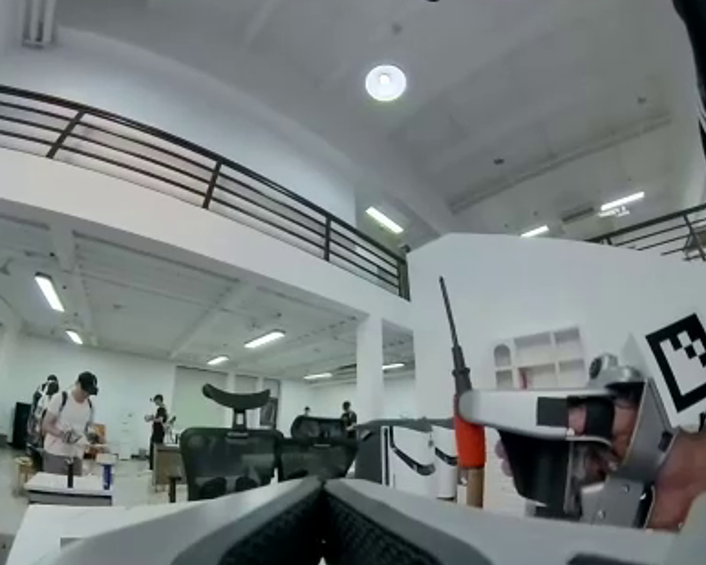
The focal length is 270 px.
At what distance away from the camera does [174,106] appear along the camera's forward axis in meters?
2.600

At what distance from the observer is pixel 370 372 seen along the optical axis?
3038 millimetres

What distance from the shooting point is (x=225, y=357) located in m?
4.884

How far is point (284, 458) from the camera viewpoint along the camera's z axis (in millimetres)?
1276

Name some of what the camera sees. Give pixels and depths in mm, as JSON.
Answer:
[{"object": "screwdriver", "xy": [469, 436], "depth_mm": 189}]

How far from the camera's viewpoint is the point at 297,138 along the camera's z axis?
3835 mm

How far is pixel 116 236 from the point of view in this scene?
181.4cm

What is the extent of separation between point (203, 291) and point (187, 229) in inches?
50.23

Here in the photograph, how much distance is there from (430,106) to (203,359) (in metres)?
6.097

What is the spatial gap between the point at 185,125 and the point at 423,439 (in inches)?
156.41

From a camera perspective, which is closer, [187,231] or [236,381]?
[187,231]

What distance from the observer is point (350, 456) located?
141.6 cm

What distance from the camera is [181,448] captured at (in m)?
0.927

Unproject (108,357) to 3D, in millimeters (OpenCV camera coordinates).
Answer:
(-4916, 1273, 4189)

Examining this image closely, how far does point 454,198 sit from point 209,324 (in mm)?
5515

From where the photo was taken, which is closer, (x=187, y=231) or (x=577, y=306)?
(x=187, y=231)

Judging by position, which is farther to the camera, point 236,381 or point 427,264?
point 236,381

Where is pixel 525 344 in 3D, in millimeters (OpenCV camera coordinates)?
(1880, 591, 2722)
